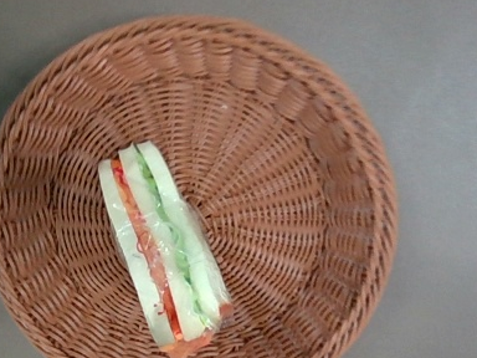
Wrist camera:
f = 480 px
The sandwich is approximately 54 millimetres in width.
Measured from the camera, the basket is 351 millimetres away.
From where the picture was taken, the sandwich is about 306 millimetres away.
